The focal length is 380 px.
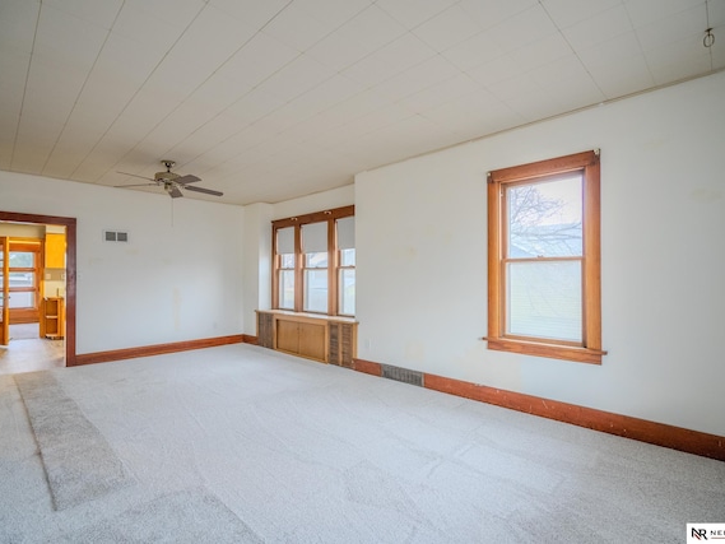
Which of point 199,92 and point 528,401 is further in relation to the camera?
point 528,401

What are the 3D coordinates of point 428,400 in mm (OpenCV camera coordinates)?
(734, 1424, 4224)

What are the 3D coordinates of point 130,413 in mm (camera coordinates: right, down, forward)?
(-2323, 1417, 3790)

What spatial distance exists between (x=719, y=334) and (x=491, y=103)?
2564 millimetres

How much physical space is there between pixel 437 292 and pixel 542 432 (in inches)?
72.3

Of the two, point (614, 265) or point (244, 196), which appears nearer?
point (614, 265)

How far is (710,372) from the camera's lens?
2.94 meters

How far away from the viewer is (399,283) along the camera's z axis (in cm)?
505

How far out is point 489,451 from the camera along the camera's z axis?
301cm

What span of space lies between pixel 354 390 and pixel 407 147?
2985mm

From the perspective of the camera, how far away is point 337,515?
2.19 metres

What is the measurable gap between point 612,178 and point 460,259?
5.32 feet

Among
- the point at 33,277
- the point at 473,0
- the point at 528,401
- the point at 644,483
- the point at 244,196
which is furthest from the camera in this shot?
the point at 33,277

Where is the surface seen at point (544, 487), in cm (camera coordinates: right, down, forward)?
(119, 141, 250)

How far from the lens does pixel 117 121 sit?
3.70 m

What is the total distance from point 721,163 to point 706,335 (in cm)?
131

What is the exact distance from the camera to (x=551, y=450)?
3.03 metres

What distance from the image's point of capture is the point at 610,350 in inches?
133

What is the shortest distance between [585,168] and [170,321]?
22.1ft

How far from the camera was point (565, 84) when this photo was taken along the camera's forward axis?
10.2ft

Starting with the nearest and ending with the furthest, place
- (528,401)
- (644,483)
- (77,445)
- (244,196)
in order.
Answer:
(644,483) < (77,445) < (528,401) < (244,196)

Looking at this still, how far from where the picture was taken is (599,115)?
347cm

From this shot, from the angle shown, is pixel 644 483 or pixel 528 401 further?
pixel 528 401
